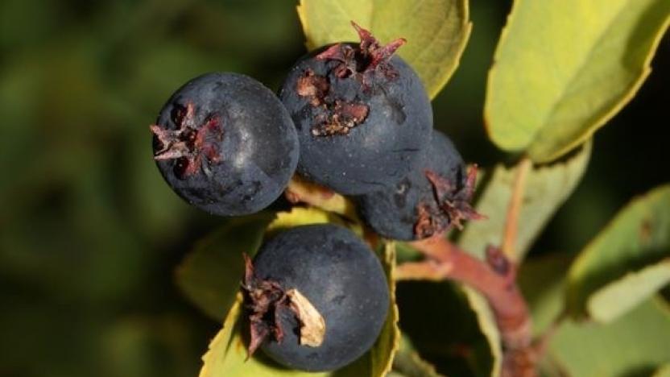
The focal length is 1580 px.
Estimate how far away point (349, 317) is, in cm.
11.5
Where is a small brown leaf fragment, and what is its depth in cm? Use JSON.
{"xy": [307, 319], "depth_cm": 11.2}
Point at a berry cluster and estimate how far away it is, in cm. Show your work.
Pixel: (332, 151)
Edge pixels: (298, 61), (346, 363)
Size in the image = sqrt((346 - 298)**2 + (363 - 61)**2) = 306 px
True size ~ 2.2 cm
Distance from the camera = focal length * true size / size in the image = 1580 * 2.2 / 306 = 11.4 cm
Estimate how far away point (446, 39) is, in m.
0.12
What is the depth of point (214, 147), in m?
0.11
